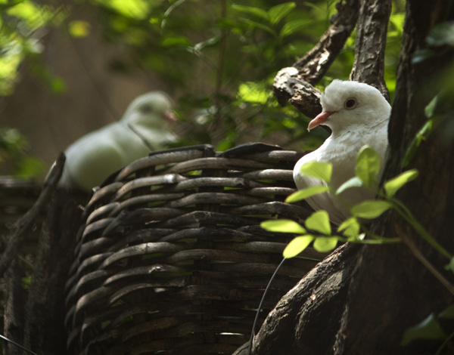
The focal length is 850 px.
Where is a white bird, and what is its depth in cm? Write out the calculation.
Pixel: (345, 143)
Edges: (331, 221), (362, 84)
Size in pixels = sqrt((362 - 331)^2 + (221 - 84)^2) = 140 px
Physical size ≈ 18.4 cm
Depth = focal length * physical size / size in pixels = 850 * 18.4 / 140 = 111.7 cm
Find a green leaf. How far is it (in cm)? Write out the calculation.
Pixel: (424, 331)
Edges: (402, 338), (440, 326)
Size in pixels = sqrt((440 - 402)^2 + (338 - 326)^2) = 40 px
Physical size ≈ 3.8 cm
Depth = focal length * physical size / size in pixels = 850 * 3.8 / 40 = 80.8 cm
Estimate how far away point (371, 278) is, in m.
0.887
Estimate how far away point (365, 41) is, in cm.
121.3
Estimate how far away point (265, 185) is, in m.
1.195
